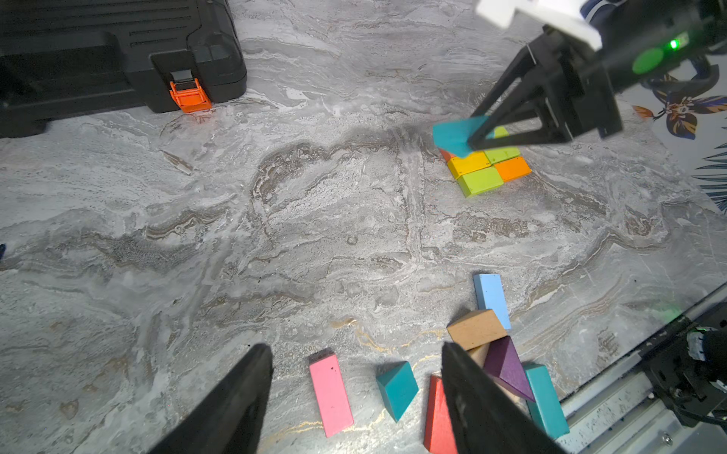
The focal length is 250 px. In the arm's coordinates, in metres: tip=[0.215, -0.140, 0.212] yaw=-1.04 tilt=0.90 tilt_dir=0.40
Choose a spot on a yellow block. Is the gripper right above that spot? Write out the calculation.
Yellow block: at (460, 166)
Going straight down, the gripper lands at: (328, 343)
Error right in the picture ≈ 0.182 m
Error up in the picture ≈ 0.220 m
Picture right, in the arm's axes = (cos(yaw), sin(yaw)) = (cos(-1.04), sin(-1.04)) = (0.506, -0.862)
Picture up, in the arm's axes = (-sin(yaw), cos(yaw)) = (0.862, 0.506)
Move = error right × picture right + error up × picture up = 0.182 × (0.506, -0.862) + 0.220 × (0.862, 0.506) = (0.282, -0.046) m
Target = tip + move = (0.215, -0.140) + (0.282, -0.046) = (0.497, -0.186) m
Distance to move = √(0.282² + (-0.046)²) = 0.286 m
Lined up (within 0.02 m)? 0.286 ≥ 0.02, so no
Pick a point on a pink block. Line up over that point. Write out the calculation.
Pink block: at (337, 417)
Going straight down, the gripper lands at: (328, 343)
Error right in the picture ≈ 0.011 m
Error up in the picture ≈ -0.061 m
Picture right, in the arm's axes = (cos(yaw), sin(yaw)) = (cos(-1.04), sin(-1.04)) = (0.506, -0.862)
Picture up, in the arm's axes = (-sin(yaw), cos(yaw)) = (0.862, 0.506)
Move = error right × picture right + error up × picture up = 0.011 × (0.506, -0.862) + (-0.061) × (0.862, 0.506) = (-0.047, -0.040) m
Target = tip + move = (0.215, -0.140) + (-0.047, -0.040) = (0.168, -0.180) m
Distance to move = √((-0.047)² + (-0.040)²) = 0.062 m
Lined up before moving (within 0.02 m)? 0.062 ≥ 0.02, so no
